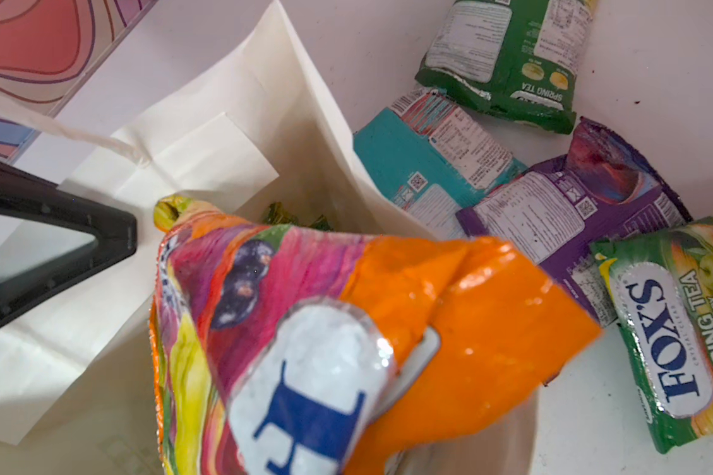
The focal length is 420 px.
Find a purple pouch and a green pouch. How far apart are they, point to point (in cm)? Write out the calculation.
Purple pouch: pixel (590, 195), depth ≈ 30.8 cm
Green pouch: pixel (506, 50), depth ≈ 36.8 cm
Gap in the image plane ≈ 12.6 cm
Depth gap = 36.8 - 30.8 = 6.0 cm
Distance = √(gap in the image plane² + depth gap²) = √(12.6² + 6.0²) = 14.0 cm
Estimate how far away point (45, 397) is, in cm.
17.7
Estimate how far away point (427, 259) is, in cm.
7.3
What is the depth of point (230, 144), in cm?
16.7
